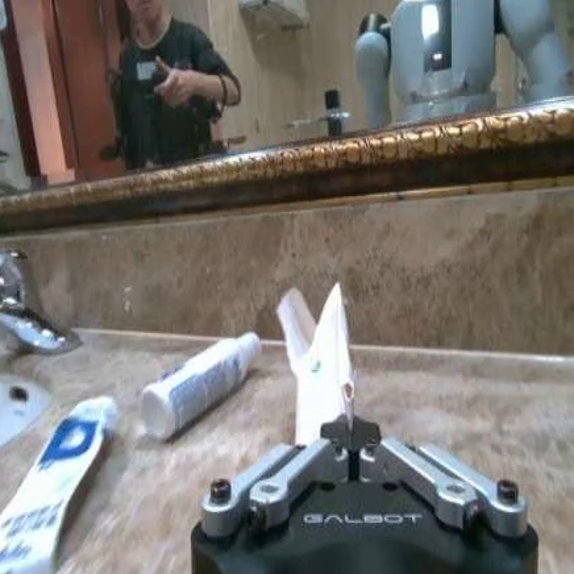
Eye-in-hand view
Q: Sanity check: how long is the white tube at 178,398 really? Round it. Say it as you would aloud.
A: Fourteen centimetres
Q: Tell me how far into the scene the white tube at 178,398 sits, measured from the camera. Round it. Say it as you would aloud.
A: Thirty-seven centimetres
